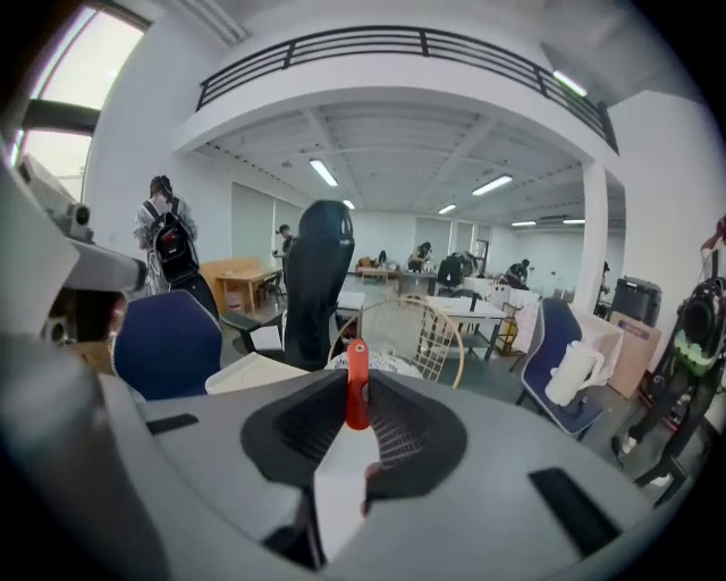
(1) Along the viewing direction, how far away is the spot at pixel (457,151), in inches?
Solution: 78.7 in
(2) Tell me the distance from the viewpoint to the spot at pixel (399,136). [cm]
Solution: 200.6 cm
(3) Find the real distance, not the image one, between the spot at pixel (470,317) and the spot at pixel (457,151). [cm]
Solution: 247.6 cm
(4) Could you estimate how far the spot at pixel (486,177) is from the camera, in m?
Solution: 2.685 m
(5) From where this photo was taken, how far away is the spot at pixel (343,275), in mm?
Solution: 950 mm
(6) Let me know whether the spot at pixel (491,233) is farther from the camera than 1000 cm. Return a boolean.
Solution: false
